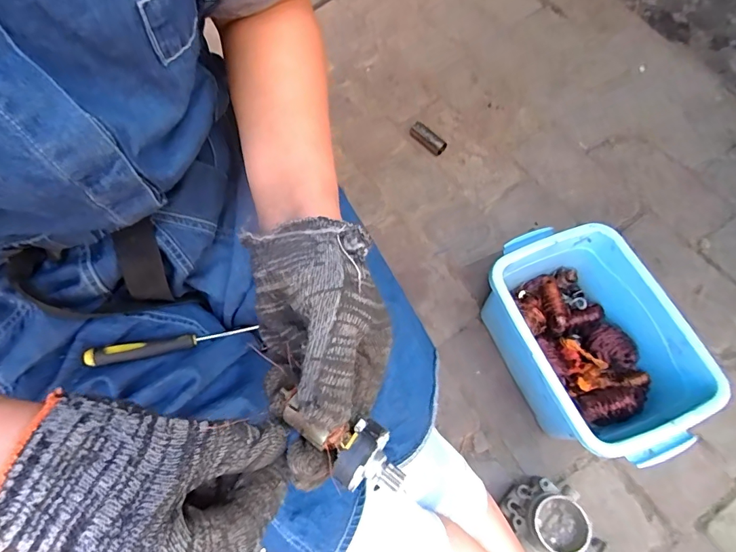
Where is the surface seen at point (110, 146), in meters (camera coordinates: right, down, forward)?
(-0.131, -0.066, 0.208)

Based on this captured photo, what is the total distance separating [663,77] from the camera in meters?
0.883

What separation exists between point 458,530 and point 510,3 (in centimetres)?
107.1

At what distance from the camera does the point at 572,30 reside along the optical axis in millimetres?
952

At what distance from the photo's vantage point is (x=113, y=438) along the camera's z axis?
18.3cm

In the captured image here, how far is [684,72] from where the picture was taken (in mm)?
889

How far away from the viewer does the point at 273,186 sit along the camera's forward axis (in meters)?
0.272

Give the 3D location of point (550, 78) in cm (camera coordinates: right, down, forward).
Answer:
(37.5, -41.1, 89.7)

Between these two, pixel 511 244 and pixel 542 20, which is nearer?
pixel 511 244

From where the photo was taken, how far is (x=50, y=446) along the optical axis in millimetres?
171

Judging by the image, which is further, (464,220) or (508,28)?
(508,28)

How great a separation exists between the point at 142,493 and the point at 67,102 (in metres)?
0.179

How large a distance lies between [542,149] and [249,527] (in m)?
0.819

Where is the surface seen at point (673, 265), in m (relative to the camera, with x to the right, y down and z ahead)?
(0.493, -0.018, 0.720)

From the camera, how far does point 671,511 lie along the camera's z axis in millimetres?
616

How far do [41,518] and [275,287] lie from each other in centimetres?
14.5

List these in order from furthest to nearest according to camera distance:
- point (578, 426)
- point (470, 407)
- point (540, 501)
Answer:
point (470, 407), point (540, 501), point (578, 426)

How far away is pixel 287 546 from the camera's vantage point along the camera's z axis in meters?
0.345

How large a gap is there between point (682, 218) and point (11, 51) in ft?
2.977

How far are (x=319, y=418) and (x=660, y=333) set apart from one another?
54.3cm

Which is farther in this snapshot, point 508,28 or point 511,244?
point 508,28

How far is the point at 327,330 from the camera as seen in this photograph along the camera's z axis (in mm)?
218

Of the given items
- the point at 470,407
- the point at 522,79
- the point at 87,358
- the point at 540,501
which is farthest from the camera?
the point at 522,79
